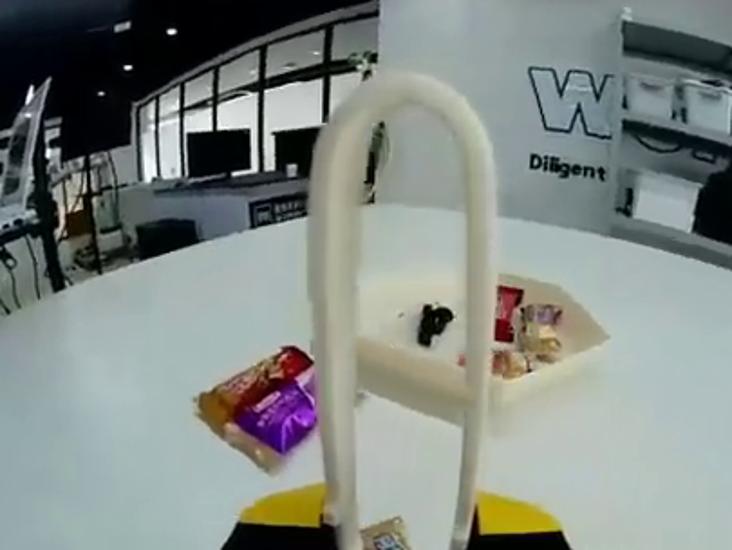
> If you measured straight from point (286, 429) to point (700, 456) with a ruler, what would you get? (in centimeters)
25.4 cm or so.
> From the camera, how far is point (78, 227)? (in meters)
Depth: 4.028 m.
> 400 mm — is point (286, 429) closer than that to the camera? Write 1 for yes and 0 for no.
1
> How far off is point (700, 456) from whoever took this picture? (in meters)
Depth: 0.146 m.
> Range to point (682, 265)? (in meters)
Maybe 0.607 m.
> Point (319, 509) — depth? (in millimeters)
I'd say 81 mm.
